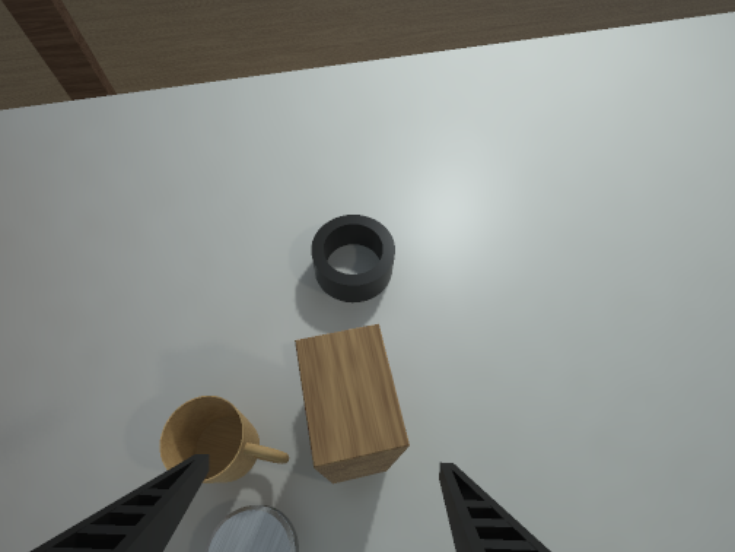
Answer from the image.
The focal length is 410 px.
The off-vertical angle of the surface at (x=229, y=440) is 90 deg.
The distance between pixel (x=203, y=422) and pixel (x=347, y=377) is 10.1 inches.
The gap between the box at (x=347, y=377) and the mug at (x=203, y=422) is 1.4 inches.
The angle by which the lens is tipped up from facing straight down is 29 deg.
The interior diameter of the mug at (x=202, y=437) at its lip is 2.9 inches.
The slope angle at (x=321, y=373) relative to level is 0 deg.
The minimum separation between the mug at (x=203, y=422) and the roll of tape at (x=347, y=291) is 7.1 inches.
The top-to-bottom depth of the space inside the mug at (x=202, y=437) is 3.2 inches.
